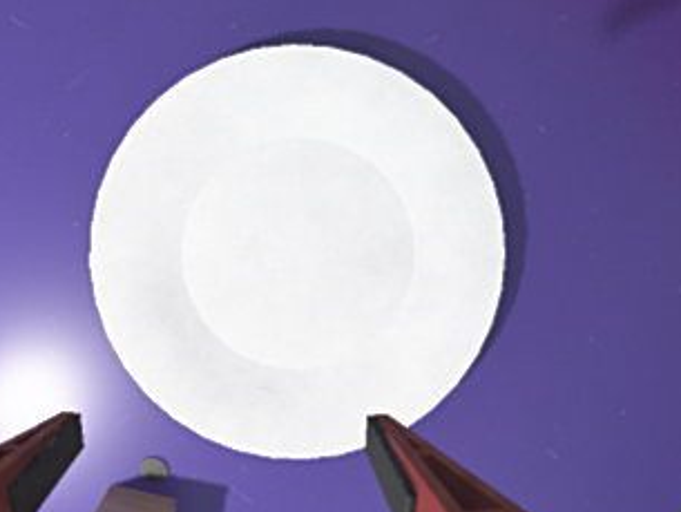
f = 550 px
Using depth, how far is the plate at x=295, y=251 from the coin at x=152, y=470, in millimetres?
186
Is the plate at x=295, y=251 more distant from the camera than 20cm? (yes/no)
Yes.
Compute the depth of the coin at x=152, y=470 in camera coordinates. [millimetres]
354
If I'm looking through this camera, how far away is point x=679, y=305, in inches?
15.6
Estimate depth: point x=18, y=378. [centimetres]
33.9
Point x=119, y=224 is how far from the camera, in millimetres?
324
